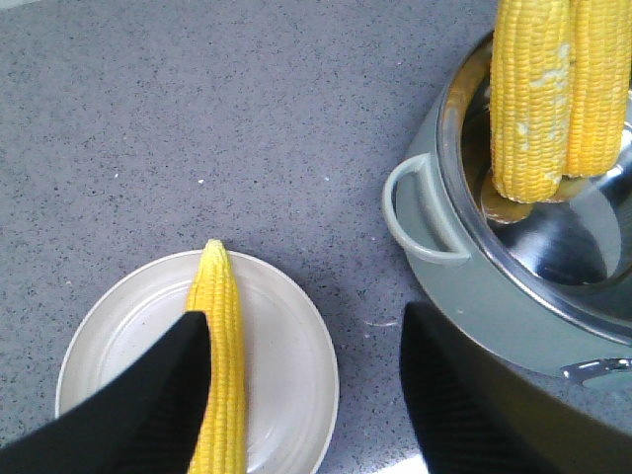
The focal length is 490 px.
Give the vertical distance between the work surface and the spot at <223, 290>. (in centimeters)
4.5
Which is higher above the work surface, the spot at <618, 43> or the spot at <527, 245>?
spot at <618, 43>
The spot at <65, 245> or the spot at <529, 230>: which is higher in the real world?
spot at <529, 230>
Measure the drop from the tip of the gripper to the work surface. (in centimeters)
26.8
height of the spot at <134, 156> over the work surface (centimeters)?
0.0
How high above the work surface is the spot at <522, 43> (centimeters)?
16.1
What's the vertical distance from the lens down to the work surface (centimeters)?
39.0
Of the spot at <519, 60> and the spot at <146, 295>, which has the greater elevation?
spot at <519, 60>
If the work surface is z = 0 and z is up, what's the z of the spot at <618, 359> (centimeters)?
10.6
